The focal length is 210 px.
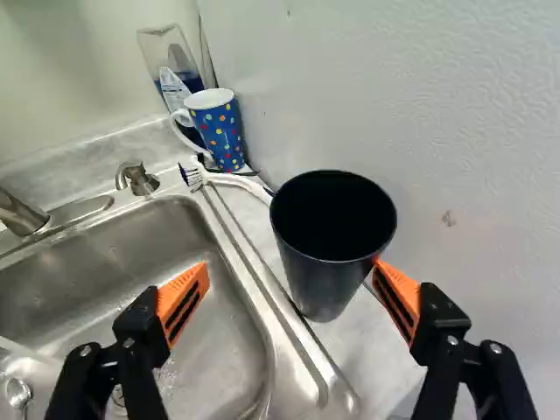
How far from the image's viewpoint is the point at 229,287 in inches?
19.05

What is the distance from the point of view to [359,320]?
256 mm

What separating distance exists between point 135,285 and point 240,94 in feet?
1.579

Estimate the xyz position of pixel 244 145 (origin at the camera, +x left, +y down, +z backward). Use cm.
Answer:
(9.7, -16.2, -46.7)

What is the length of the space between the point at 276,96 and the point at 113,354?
0.957ft

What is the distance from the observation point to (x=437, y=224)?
0.156 metres

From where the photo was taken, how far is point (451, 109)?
11.8 cm

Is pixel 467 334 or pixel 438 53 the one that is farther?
pixel 467 334

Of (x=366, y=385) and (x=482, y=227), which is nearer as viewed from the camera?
(x=482, y=227)

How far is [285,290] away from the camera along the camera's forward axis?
0.283m

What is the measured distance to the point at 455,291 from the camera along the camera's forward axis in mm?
169

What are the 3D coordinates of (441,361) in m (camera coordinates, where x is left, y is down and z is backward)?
(-0.070, 0.066, -0.094)

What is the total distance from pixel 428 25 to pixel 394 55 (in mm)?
23

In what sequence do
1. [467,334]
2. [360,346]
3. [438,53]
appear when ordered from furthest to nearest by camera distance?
1. [360,346]
2. [467,334]
3. [438,53]

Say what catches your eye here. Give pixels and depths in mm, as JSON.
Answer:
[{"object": "white brush", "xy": [228, 180], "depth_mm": 418}, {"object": "bottle", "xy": [175, 65], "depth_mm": 378}, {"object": "dotted blue mug", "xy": [216, 131], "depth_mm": 384}, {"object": "upright black cup", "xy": [324, 281], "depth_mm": 145}]

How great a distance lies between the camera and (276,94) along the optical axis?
27.1 cm

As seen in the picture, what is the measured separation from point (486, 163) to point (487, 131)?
0.017m

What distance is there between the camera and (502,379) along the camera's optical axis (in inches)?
3.34
